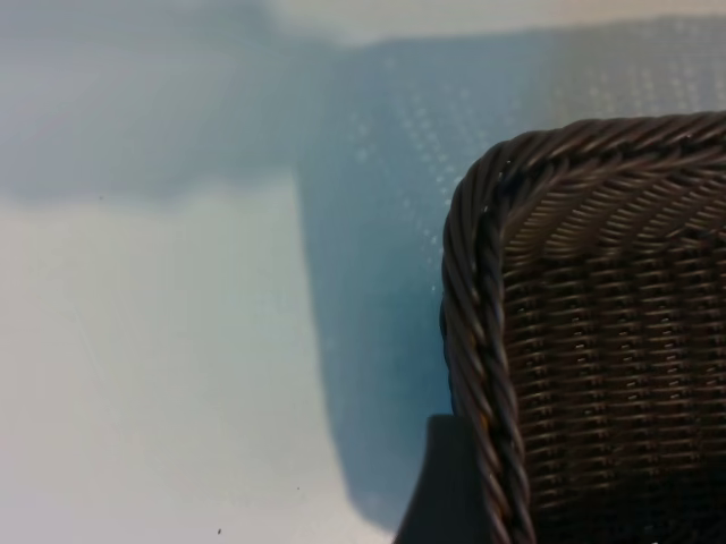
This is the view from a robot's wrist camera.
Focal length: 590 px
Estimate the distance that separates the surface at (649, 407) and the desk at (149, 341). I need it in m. Approximately 0.171 metres
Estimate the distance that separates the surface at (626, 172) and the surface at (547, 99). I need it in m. Approximately 0.070 metres
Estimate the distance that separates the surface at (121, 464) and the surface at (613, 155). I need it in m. Approximately 0.164 metres
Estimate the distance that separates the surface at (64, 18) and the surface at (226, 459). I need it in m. Approximately 0.143 metres
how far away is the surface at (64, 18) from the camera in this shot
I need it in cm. Approximately 17.9 centimetres
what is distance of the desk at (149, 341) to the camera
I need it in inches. Approximately 7.0 inches
